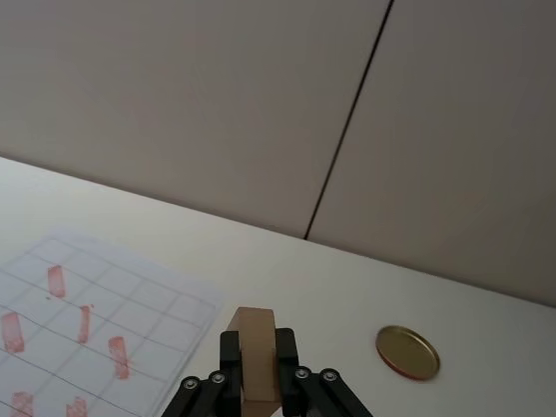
[request] Measure the width of the gold lid from the image. Use inches.
[reply] 2.5 inches.
[request] Could you tell me how far apart the gold lid located at x=410, y=355 and the paper located at x=58, y=355 really are in inches?
[reply] 12.6 inches.
[request] Depth estimate for the paper, please. Use inches.
[reply] 11.9 inches.
[request] How far away does the gold lid sit from the point where this was shot in inches?
[reply] 15.3 inches.
